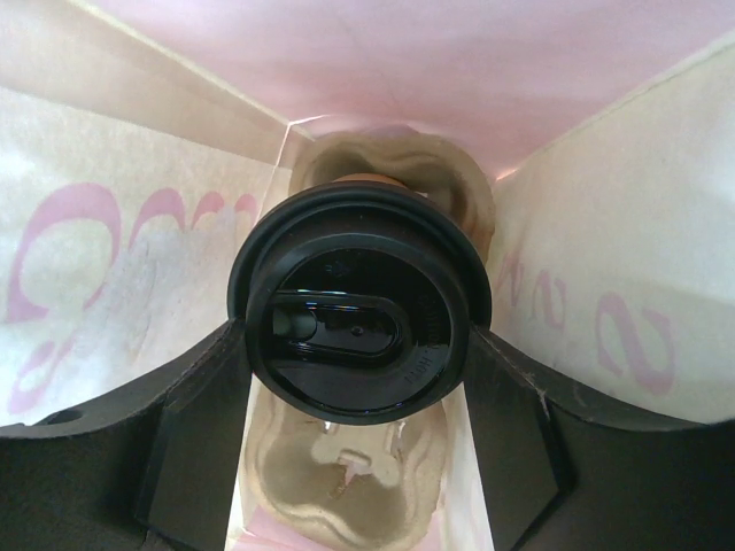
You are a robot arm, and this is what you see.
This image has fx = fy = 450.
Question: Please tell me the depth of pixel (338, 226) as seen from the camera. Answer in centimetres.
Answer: 13.1 centimetres.

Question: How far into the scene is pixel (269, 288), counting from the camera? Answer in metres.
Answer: 0.133 metres.

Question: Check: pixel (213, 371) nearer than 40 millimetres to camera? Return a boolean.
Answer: False

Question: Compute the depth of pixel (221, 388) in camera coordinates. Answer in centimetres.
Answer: 11.1 centimetres.

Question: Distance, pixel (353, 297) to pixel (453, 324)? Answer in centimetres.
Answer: 3.1 centimetres.

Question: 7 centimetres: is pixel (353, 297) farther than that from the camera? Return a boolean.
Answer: True

